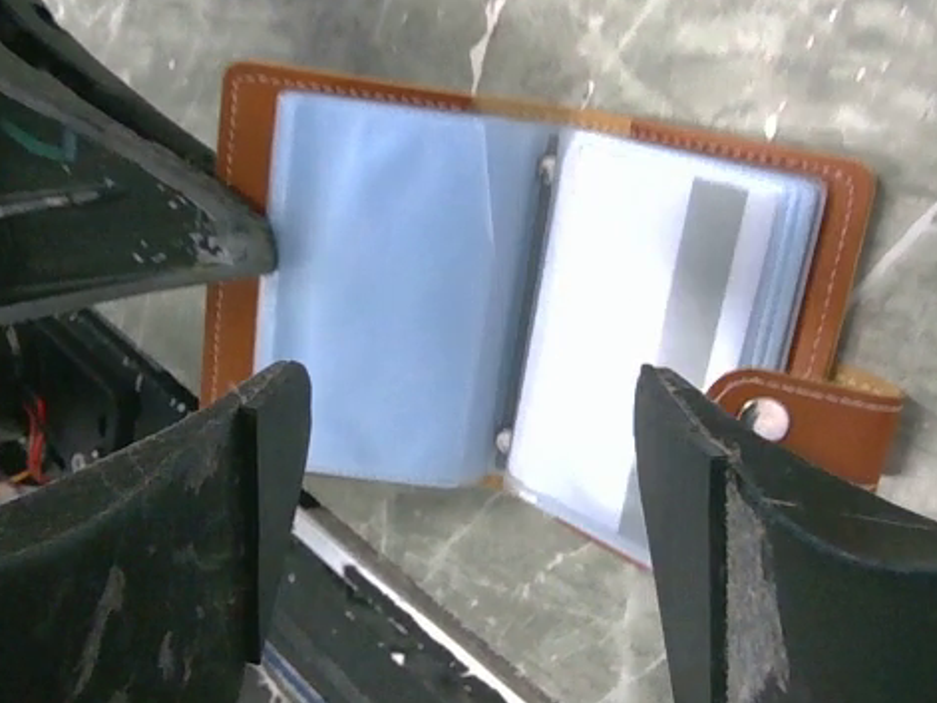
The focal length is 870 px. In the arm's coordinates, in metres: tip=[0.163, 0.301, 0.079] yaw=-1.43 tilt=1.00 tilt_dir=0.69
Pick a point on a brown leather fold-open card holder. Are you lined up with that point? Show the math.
Brown leather fold-open card holder: pixel (532, 245)
Where the gripper would land, going straight down: (646, 349)
Offset right in the picture ≈ -0.031 m
Offset up in the picture ≈ 0.023 m
Picture right, in the arm's axes = (cos(yaw), sin(yaw)) = (cos(-1.43), sin(-1.43)) = (0.140, -0.990)
Picture up, in the arm's axes = (-sin(yaw), cos(yaw)) = (0.990, 0.140)
Move = offset right × picture right + offset up × picture up = -0.031 × (0.140, -0.990) + 0.023 × (0.990, 0.140) = (0.018, 0.034) m
Goal = tip + move = (0.163, 0.301) + (0.018, 0.034) = (0.181, 0.335) m
Distance to move = √(0.018² + 0.034²) = 0.038 m
Lined up (within 0.02 m)? 0.038 ≥ 0.02, so no
